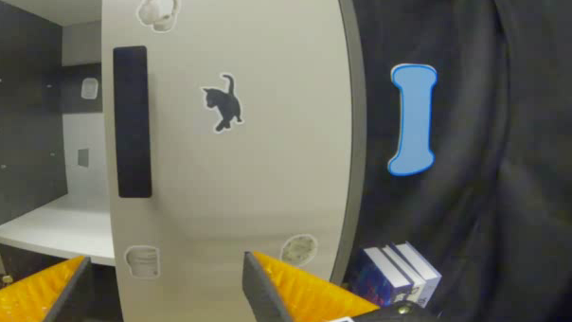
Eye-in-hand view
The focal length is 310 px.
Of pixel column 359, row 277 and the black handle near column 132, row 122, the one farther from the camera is pixel column 359, row 277.
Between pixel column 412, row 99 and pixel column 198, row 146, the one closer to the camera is pixel column 198, row 146.
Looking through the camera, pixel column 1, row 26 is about 27.1 cm away.
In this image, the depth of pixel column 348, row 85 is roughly 29.0 cm.
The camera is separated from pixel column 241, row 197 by 28.1 cm.
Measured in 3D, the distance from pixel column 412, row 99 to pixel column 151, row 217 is 67.6 cm.
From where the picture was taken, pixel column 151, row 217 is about 26.5 cm away.
